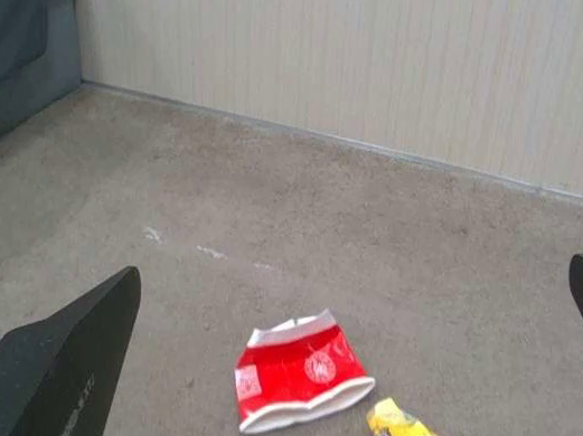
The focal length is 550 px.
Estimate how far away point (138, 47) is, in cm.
124.1
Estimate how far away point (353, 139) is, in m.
1.192
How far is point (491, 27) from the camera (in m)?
1.031
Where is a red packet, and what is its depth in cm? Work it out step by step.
Position in the image: (300, 373)
Edge pixels: (236, 386), (354, 355)
Apparent size = √((354 − 236)² + (386 − 355)²) = 122 px
True size ≈ 15.2 cm
Depth = focal length × true size / apparent size = 550 × 15.2 / 122 = 68.5 cm
